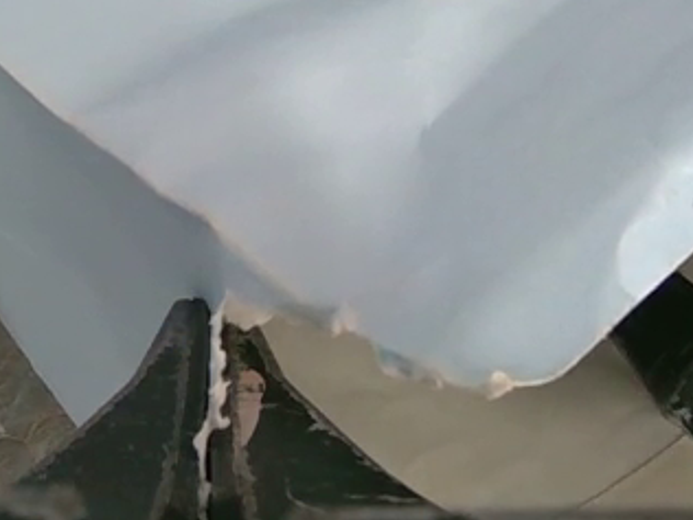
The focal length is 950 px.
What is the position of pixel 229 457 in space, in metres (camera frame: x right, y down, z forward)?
(-0.011, 0.018, 0.088)

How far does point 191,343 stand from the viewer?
121 mm

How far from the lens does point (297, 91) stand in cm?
13.3

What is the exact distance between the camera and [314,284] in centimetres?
11.4

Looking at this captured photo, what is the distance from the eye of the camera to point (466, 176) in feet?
0.393

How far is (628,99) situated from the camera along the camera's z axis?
0.391 ft

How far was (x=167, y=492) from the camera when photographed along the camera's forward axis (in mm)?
77

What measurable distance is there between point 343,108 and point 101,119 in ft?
0.124

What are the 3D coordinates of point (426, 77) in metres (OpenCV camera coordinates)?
(0.011, -0.025, 0.131)

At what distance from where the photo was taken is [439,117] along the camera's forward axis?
5.00 inches

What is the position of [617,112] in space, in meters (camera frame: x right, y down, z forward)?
(0.032, -0.018, 0.119)

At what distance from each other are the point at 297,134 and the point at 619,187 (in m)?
0.042

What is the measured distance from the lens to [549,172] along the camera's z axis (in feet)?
0.383

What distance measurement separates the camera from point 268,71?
0.449 feet
